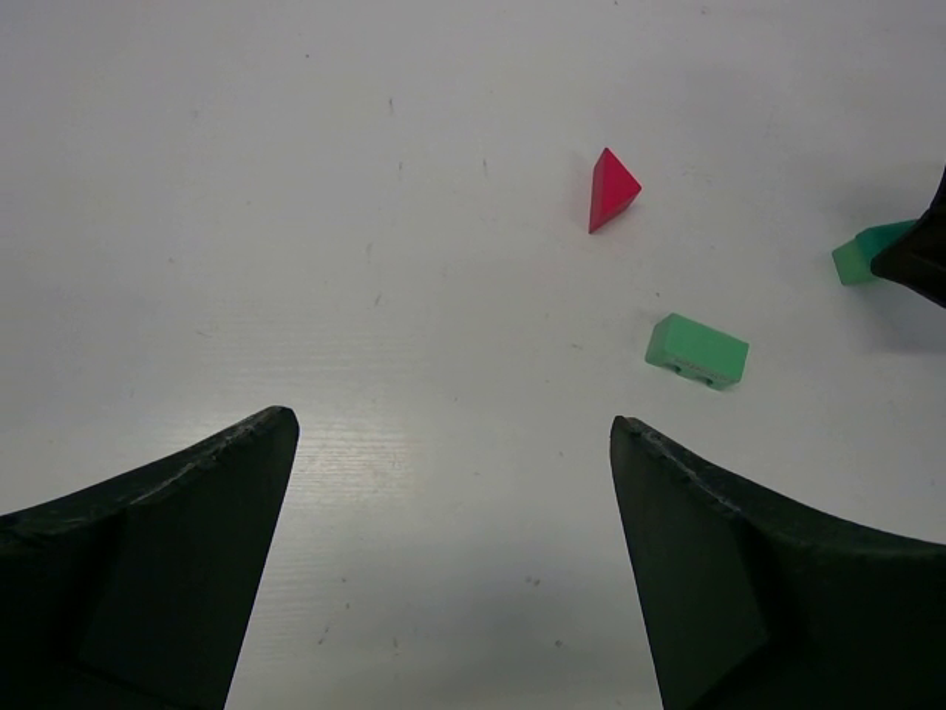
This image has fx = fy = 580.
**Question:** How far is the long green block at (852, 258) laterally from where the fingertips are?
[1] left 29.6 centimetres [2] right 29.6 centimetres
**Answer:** [2] right 29.6 centimetres

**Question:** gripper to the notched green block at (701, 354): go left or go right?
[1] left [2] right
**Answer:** [2] right

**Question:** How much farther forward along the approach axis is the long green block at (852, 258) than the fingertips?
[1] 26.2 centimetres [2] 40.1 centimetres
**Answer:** [1] 26.2 centimetres

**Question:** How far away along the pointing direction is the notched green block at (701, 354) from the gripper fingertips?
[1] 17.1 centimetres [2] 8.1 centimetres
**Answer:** [1] 17.1 centimetres

